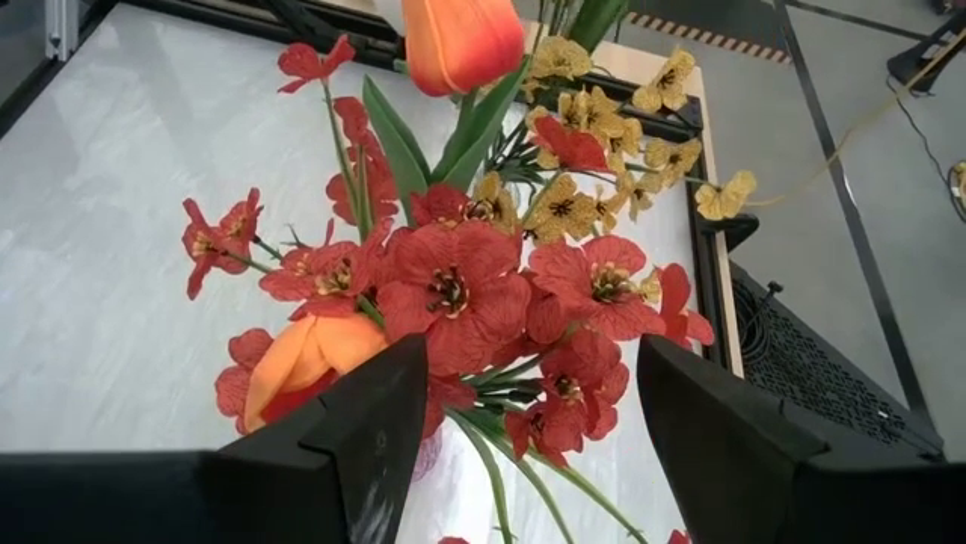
To center the green leaf @ <408, 160> on the tool axis, the gripper moves 40mm left and 33mm up.
The orange tulip @ <464, 32> is located 92mm from the end effector's fingertips.
